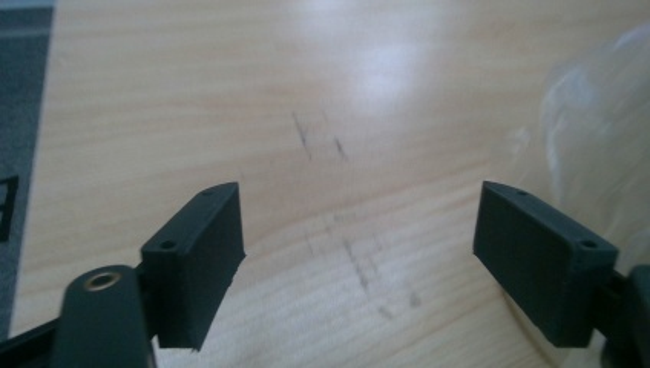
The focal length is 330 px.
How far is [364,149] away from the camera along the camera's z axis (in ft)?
0.72

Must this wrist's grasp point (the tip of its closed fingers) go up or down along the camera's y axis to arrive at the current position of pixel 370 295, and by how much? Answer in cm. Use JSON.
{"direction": "down", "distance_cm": 4.8}

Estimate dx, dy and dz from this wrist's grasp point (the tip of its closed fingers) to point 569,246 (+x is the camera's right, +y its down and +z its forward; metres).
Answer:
(0.041, 0.005, -0.045)

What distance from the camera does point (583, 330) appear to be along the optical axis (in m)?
0.07

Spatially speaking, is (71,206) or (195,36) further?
(195,36)

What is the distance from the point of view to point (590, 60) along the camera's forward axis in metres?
0.32

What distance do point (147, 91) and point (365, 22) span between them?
20.5 centimetres

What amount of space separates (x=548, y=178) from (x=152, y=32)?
0.32m

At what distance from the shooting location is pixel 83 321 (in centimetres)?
5.3

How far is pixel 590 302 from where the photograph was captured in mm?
69

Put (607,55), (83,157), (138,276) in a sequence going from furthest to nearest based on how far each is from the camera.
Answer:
(607,55)
(83,157)
(138,276)

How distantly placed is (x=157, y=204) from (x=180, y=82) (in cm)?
10.4

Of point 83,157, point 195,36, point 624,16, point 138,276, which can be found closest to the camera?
point 138,276

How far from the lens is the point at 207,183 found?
0.634 feet

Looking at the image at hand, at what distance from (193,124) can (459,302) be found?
18.9 cm

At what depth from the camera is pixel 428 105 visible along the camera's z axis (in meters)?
0.26

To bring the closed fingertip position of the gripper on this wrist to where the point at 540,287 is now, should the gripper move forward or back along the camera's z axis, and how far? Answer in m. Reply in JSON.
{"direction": "back", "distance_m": 0.037}

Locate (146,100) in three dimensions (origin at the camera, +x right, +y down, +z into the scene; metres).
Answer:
(-0.122, -0.057, 0.226)

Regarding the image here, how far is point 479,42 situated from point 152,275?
347 mm

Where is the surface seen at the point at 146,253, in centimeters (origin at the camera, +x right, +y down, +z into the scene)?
(-3.6, 1.4, 6.6)

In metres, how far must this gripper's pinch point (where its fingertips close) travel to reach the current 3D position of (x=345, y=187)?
0.09

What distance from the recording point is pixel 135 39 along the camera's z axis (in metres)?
0.26

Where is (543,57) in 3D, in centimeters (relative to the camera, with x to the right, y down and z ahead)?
(20.8, -12.1, 31.5)

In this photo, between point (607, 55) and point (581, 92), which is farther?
point (607, 55)

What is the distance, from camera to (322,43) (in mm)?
288

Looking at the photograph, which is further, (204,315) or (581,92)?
(581,92)
